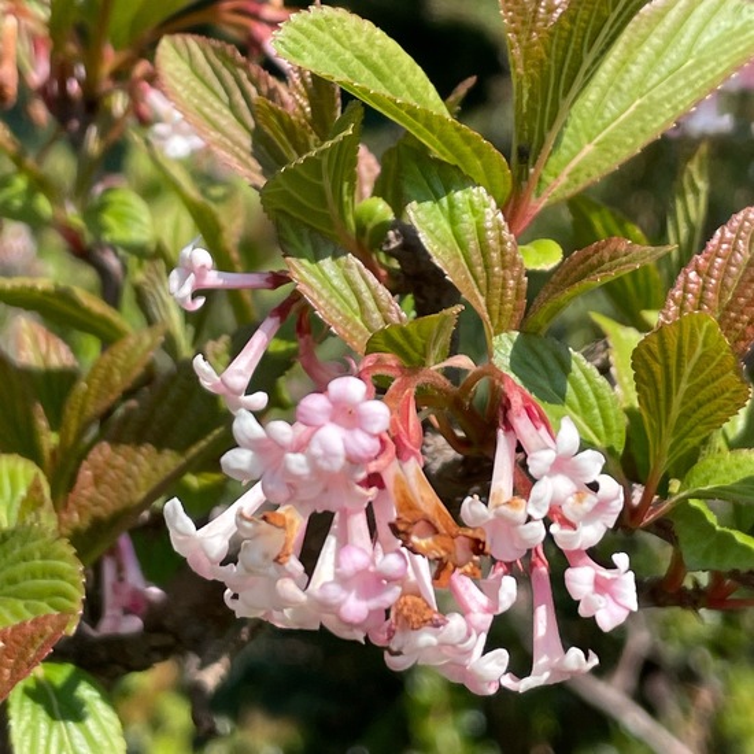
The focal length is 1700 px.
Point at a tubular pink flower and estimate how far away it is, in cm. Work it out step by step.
Pixel: (547, 638)
Opposite edges: (540, 549), (551, 683)
Span in the image = √((551 − 540)² + (683 − 549)²) = 134 px
Actual span ≈ 1.4 cm
Distance = focal length × actual span / span in the image = 1700 × 1.4 / 134 = 17.8 cm
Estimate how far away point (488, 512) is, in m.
0.159
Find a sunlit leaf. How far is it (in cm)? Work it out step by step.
Pixel: (390, 88)
Opposite edges: (296, 14), (507, 181)
Span in the image = √((507 − 296)² + (181 − 14)²) = 269 px
Actual span ≈ 2.9 cm
Distance = focal length × actual span / span in the image = 1700 × 2.9 / 269 = 18.3 cm
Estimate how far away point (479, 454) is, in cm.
18.7
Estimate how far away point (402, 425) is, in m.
0.161
